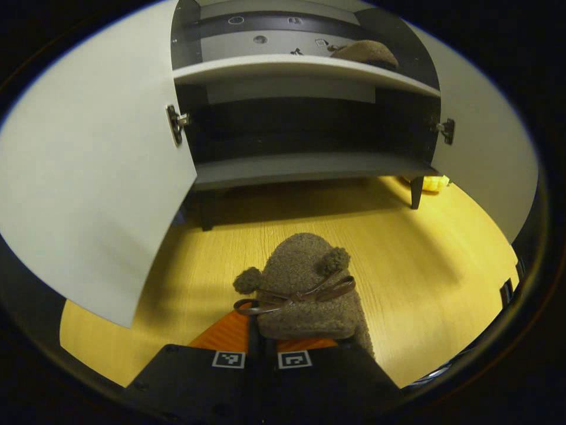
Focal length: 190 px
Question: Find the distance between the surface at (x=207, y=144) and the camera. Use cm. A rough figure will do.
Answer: The surface at (x=207, y=144) sits about 41 cm away.

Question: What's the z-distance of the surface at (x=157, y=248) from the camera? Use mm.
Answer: Approximately 148 mm.

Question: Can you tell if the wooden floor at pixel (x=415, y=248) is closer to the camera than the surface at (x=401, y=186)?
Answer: Yes

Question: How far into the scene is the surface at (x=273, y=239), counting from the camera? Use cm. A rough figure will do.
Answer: 32 cm or so.

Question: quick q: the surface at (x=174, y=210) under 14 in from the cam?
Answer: Yes

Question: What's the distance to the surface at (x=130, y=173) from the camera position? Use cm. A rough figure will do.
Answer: The depth is 11 cm.

